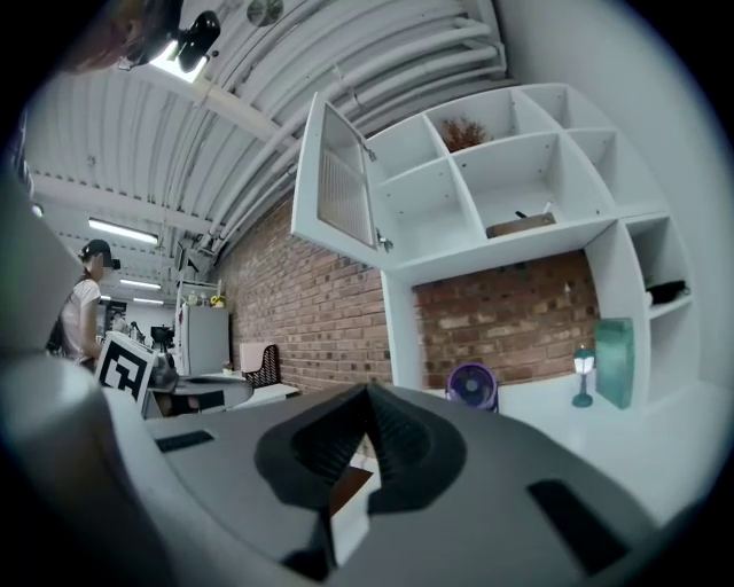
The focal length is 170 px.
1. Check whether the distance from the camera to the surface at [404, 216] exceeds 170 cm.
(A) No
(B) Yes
A
